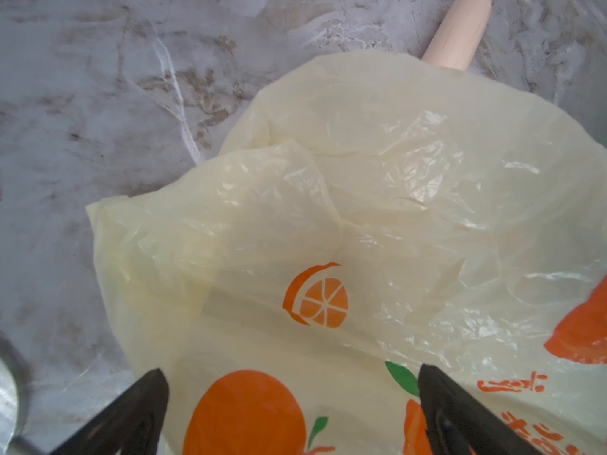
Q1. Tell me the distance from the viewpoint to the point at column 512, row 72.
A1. approximately 9.7 inches

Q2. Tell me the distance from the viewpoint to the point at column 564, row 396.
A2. approximately 6.0 inches

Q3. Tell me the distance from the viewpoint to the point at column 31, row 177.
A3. approximately 5.1 inches

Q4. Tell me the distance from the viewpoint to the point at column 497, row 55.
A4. approximately 9.6 inches

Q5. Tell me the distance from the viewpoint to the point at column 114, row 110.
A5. approximately 5.7 inches

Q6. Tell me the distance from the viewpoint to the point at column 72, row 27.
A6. approximately 5.8 inches

